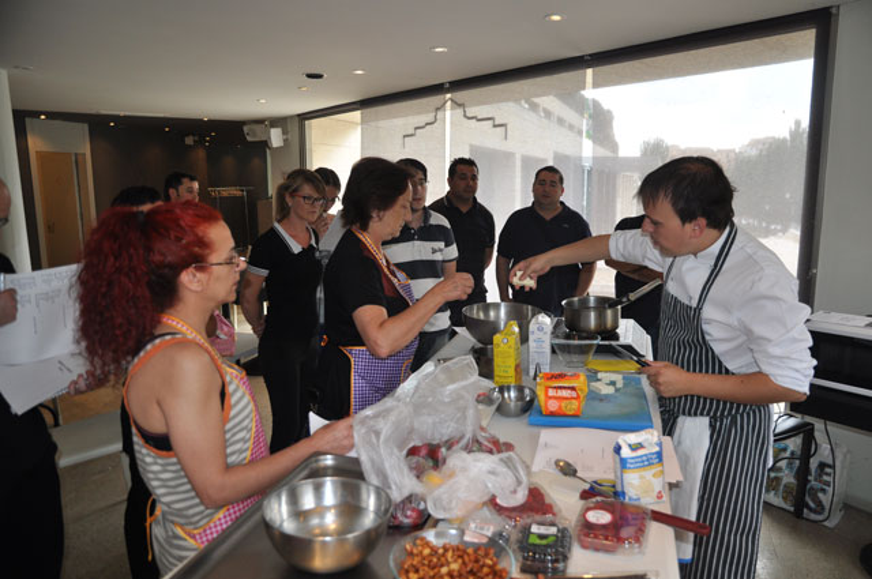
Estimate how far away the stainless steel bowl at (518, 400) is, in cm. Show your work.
Endpoints: (499, 400), (535, 400)
Actual size: about 10.4 cm
Apparent size = 535 - 499 = 36 px
Focal length: about 570 px
Distance = focal length * actual size / apparent size = 570 * 10.4 / 36 = 164.7 cm
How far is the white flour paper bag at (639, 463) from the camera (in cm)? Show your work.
Endpoints: (637, 432), (641, 505)
Actual size: about 14.8 cm
Apparent size = sqrt((641 - 637)^2 + (505 - 432)^2) = 73 px
Distance = focal length * actual size / apparent size = 570 * 14.8 / 73 = 115.6 cm
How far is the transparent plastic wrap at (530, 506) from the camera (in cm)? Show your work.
Endpoints: (501, 516), (549, 498)
Actual size: about 9.9 cm
Apparent size = sqrt((549 - 501)^2 + (516 - 498)^2) = 51 px
Distance = focal length * actual size / apparent size = 570 * 9.9 / 51 = 110.6 cm
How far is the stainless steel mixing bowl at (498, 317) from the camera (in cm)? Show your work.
Endpoints: (463, 317), (543, 313)
Actual size: about 32.0 cm
Apparent size = sqrt((543 - 463)^2 + (317 - 313)^2) = 80 px
Distance = focal length * actual size / apparent size = 570 * 32.0 / 80 = 228.0 cm
